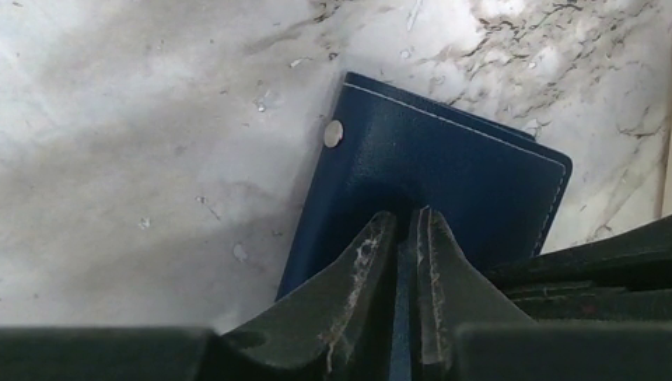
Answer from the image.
what depth is point (x=597, y=369) at Answer: 1.2in
Which sits further from the lens, point (x=363, y=168) or point (x=385, y=227)? Answer: Point (x=363, y=168)
Range to point (x=489, y=213)? Answer: 6.5in
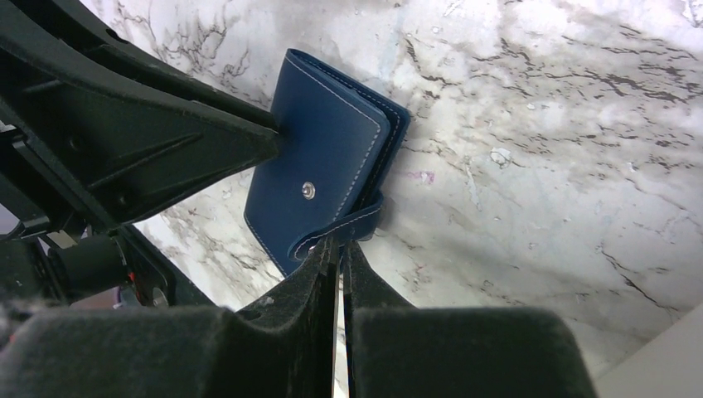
what depth is point (x=236, y=20) at Answer: 8.4in
Which sits further from the lens, point (x=506, y=87) or point (x=150, y=262)? Answer: Point (x=150, y=262)
Range to point (x=35, y=279)? Answer: 12.5in
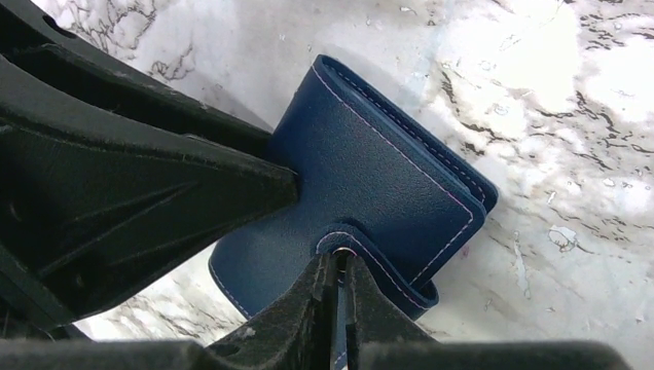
what depth is point (x=530, y=131) at Answer: 5.1in
Which sits further from the lens, point (x=384, y=352) or point (x=446, y=227)? Answer: Point (x=446, y=227)
Range to point (x=213, y=306)? Answer: 9.0in
